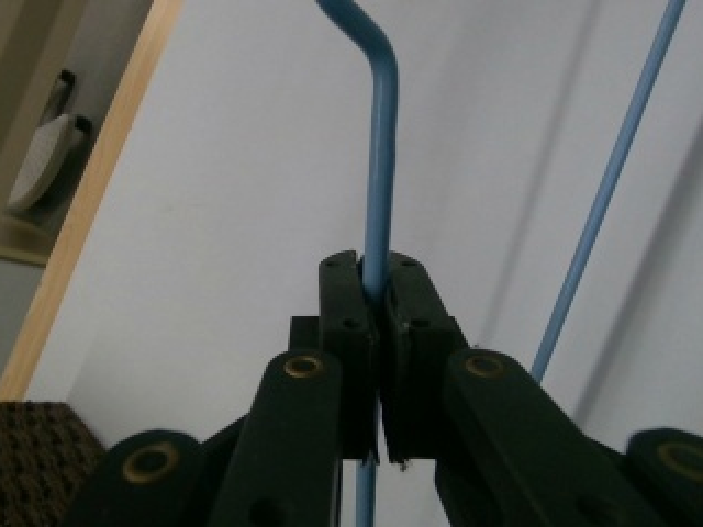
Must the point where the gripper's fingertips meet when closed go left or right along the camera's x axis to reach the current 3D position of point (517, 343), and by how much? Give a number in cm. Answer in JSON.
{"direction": "right", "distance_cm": 6.5}

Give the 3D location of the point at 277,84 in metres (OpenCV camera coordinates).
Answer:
(-0.048, -0.117, 0.307)

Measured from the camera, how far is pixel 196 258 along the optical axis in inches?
12.33

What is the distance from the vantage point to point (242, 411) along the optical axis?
0.265m

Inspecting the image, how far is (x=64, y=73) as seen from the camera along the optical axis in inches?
69.43

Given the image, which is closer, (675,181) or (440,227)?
(675,181)

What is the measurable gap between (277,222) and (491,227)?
12.5 cm

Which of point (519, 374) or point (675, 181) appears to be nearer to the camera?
point (519, 374)

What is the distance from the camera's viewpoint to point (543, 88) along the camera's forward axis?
0.707 feet

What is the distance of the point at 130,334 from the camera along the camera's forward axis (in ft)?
1.094

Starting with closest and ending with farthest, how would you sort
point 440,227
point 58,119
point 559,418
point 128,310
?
1. point 559,418
2. point 440,227
3. point 128,310
4. point 58,119

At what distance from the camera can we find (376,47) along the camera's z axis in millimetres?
84

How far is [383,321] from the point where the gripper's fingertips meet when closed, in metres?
0.021

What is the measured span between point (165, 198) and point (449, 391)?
31.9 cm

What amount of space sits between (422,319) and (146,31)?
502 mm

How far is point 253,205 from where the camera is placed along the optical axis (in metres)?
0.295

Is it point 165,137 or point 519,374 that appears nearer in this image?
point 519,374

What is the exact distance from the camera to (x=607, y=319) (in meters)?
0.184

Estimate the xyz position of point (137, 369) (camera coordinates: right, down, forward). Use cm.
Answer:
(-14.9, 7.4, 32.1)

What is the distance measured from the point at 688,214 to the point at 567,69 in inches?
3.13

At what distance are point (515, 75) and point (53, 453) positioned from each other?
33.9 cm

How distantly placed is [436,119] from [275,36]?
14.7cm

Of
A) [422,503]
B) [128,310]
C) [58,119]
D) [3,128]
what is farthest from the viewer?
[58,119]

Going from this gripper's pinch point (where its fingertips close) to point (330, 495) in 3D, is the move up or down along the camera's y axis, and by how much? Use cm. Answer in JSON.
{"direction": "down", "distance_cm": 1.7}

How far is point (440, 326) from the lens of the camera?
8.1cm

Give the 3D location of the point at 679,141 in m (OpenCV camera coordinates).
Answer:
(0.122, -0.045, 0.184)

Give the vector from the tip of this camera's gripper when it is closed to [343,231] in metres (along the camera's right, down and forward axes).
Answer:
(-0.006, -0.024, 0.141)
